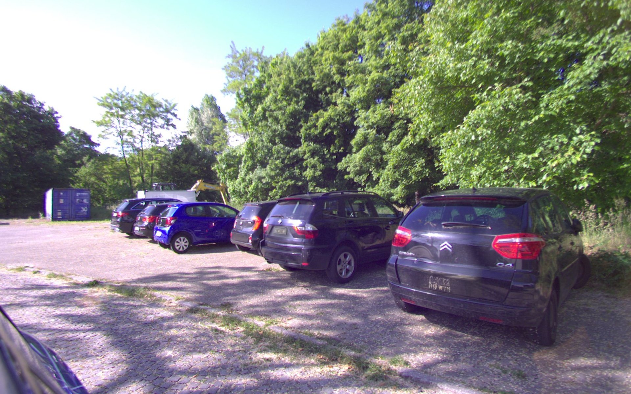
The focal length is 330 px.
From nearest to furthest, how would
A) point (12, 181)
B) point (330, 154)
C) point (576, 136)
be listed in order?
point (576, 136), point (330, 154), point (12, 181)

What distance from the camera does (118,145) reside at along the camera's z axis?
42.3 metres

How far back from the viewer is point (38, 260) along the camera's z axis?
9.07 metres

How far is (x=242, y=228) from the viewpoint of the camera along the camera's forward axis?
8.83 m

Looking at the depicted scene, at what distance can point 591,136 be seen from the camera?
8551 mm

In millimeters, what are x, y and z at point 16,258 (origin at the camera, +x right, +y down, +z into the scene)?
(-8353, 1745, 9325)

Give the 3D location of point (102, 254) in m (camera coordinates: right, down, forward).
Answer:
(-6.24, 1.71, 9.82)

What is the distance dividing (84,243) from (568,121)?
657 inches

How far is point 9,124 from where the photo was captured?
35.0 m

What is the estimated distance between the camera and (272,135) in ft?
86.6

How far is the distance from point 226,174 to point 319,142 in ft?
43.6

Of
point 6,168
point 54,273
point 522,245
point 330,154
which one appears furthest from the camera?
point 6,168

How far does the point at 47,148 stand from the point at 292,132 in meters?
29.2

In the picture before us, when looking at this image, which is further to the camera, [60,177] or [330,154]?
[60,177]

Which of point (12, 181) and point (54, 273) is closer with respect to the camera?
point (54, 273)

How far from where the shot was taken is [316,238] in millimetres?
5634

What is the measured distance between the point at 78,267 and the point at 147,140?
43.3 m

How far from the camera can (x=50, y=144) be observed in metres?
37.7

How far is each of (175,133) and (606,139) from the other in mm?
44666

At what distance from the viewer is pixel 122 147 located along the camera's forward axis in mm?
40280

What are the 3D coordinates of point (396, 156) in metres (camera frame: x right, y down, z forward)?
(4.71, -2.09, 18.05)

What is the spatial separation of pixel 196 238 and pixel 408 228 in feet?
24.1
